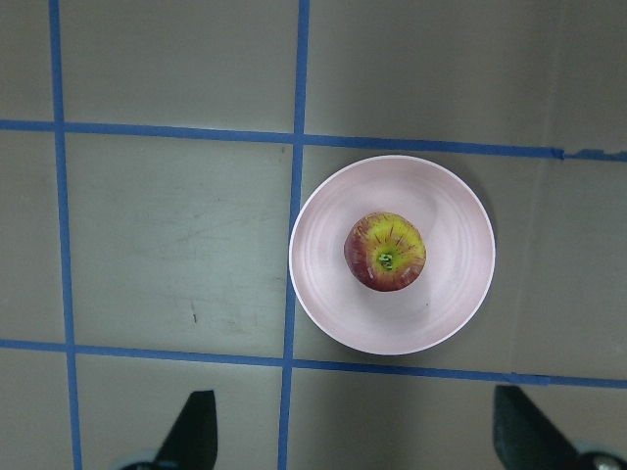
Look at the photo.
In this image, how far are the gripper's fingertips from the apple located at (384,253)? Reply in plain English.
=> Straight-line range from the fingertips to the apple located at (384,253): 24.1 centimetres.
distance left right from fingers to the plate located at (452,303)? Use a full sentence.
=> Lining my fingers up with the plate located at (452,303) takes a sideways move of 12.6 centimetres right.
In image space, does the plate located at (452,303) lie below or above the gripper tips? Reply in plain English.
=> The plate located at (452,303) appears above the gripper tips in the shot.
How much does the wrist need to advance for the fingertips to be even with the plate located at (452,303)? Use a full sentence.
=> For the fingertips to be even with the plate located at (452,303), the arm must advance 29.8 centimetres.
